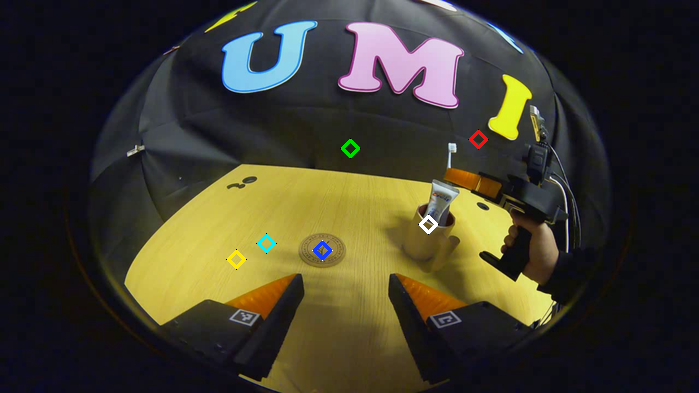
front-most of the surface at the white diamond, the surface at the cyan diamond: The surface at the white diamond.
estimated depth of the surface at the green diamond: 53.4 cm.
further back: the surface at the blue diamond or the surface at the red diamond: The surface at the red diamond.
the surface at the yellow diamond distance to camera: 26.7 cm.
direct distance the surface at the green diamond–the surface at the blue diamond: 37.3 cm.
